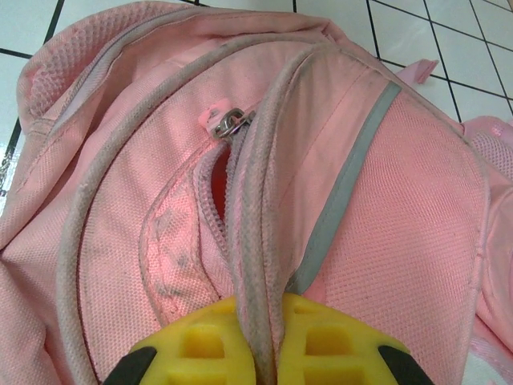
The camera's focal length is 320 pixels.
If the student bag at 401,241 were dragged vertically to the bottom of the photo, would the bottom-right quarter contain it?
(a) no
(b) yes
(b)
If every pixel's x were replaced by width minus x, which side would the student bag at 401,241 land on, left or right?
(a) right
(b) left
(b)
